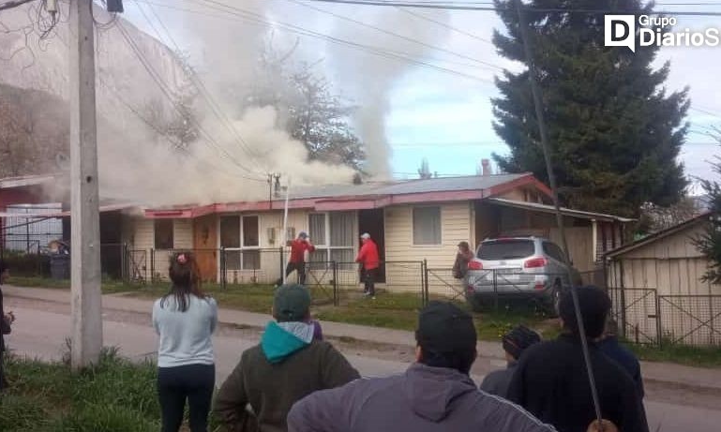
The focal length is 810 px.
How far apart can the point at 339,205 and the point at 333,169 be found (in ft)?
42.7

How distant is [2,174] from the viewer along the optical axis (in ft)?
159

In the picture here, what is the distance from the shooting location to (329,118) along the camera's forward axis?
42.8 metres

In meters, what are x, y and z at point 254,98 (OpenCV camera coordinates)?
(-4.99, -5.52, 38.19)

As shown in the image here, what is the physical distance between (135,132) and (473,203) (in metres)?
19.0

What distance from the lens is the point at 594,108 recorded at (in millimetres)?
25887

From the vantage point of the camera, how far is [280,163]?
32.2 meters

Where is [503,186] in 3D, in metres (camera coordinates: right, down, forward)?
(3.51, -0.71, 19.92)

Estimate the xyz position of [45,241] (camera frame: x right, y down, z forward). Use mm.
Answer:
(-11462, 921, 29294)

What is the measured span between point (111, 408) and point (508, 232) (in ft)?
45.8

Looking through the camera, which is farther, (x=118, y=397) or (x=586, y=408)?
(x=118, y=397)

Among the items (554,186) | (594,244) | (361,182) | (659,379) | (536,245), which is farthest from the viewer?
(361,182)

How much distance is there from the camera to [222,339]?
1383 centimetres

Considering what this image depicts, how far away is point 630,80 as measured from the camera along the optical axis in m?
25.8

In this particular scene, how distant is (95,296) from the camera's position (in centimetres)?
880

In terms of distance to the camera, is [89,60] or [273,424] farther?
[89,60]

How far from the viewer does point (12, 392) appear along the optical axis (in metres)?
7.77

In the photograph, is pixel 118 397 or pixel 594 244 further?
pixel 594 244

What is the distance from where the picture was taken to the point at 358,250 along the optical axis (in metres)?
21.0

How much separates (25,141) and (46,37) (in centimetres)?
4534

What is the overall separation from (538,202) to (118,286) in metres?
12.1

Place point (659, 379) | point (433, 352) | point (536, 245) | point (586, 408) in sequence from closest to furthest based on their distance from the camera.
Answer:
1. point (433, 352)
2. point (586, 408)
3. point (659, 379)
4. point (536, 245)

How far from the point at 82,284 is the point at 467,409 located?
24.2ft
